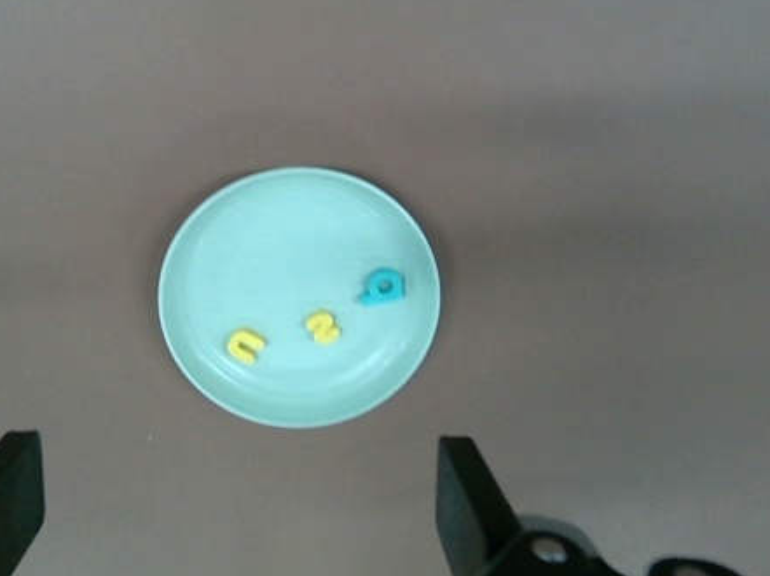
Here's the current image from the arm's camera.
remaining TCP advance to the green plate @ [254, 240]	32.1 centimetres
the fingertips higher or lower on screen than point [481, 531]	higher
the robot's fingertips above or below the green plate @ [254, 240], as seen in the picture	below
